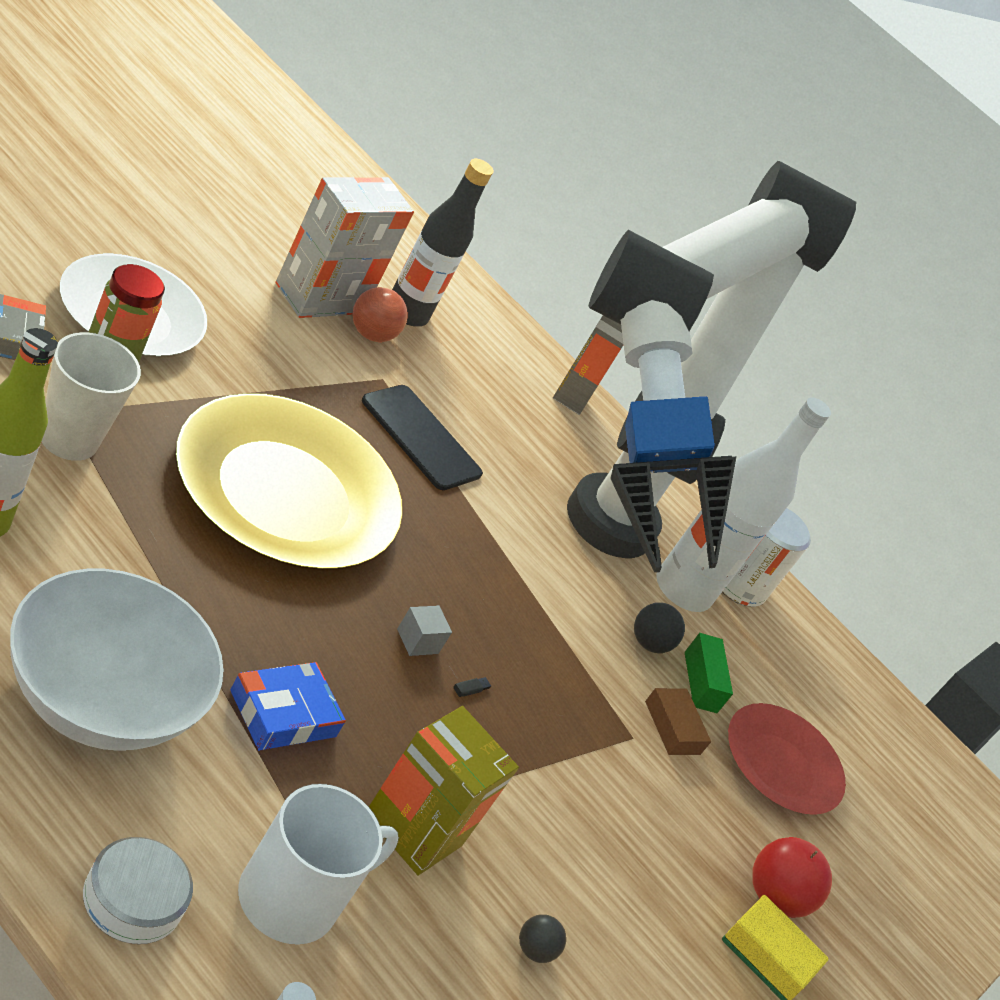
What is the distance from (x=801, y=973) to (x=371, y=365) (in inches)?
34.37

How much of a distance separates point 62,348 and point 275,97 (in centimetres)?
82.4

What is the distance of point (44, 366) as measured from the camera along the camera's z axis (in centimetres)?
152.1

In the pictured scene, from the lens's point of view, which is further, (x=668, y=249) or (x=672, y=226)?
(x=672, y=226)

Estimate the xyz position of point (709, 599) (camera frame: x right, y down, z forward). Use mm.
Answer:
(244, 116, 2010)

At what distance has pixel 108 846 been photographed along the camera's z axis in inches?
56.02

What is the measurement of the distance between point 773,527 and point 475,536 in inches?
13.87

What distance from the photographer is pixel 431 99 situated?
4318mm

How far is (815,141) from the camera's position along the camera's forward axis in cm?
514.4

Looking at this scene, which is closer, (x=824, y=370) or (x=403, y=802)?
(x=403, y=802)

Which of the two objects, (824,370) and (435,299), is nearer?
(435,299)

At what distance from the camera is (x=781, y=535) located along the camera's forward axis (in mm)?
2006

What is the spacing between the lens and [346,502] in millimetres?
1886

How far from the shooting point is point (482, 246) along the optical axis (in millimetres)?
3940

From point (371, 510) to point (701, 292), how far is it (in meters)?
0.450

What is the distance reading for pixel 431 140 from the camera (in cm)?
417.6

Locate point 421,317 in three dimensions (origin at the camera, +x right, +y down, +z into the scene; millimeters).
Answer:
(-99, -229, 2171)
